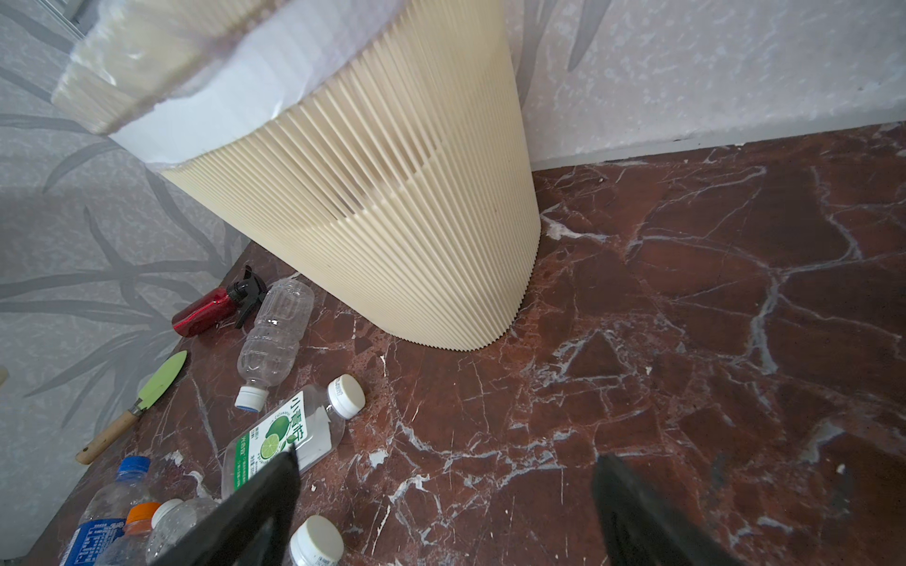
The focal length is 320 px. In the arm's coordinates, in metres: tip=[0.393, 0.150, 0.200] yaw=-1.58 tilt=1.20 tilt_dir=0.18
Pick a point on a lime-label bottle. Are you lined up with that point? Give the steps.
Lime-label bottle: at (287, 439)
Spot straight below the gripper: (552, 524)
Gap right in the image ≈ -0.238 m
Gap up in the image ≈ 0.073 m
Image right, in the arm's axes = (cos(yaw), sin(yaw)) = (cos(-1.58), sin(-1.58)) = (-0.009, -1.000)
Image up, in the arm's axes = (-sin(yaw), cos(yaw)) = (1.000, -0.009)
Move = gap right × image right + gap up × image up = -0.238 × (-0.009, -1.000) + 0.073 × (1.000, -0.009) = (0.075, 0.237) m
Goal = tip + move = (0.393, 0.150) + (0.075, 0.237) = (0.468, 0.387) m
Distance to move = √(0.075² + 0.237²) = 0.249 m
Lined up (within 0.02 m)? 0.249 ≥ 0.02, so no
